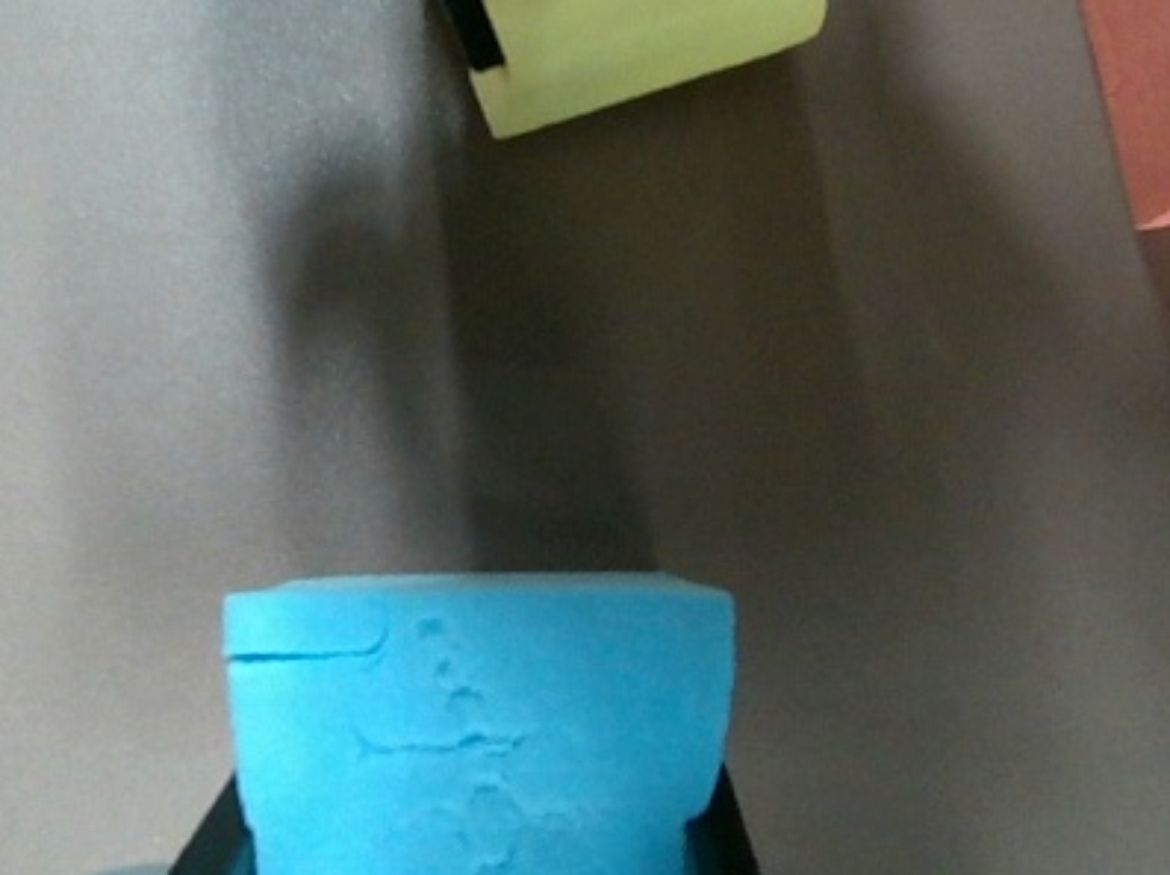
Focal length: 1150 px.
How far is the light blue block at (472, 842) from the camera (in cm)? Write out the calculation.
Actual size: about 4.9 cm
Edge pixels: (257, 846), (681, 840)
Size in pixels = sqrt((681 - 257)^2 + (846 - 840)^2) = 424 px
Depth = focal length * actual size / size in pixels = 1150 * 4.9 / 424 = 13.3 cm
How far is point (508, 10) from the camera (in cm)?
15.3
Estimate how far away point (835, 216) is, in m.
0.204
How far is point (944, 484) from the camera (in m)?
0.200
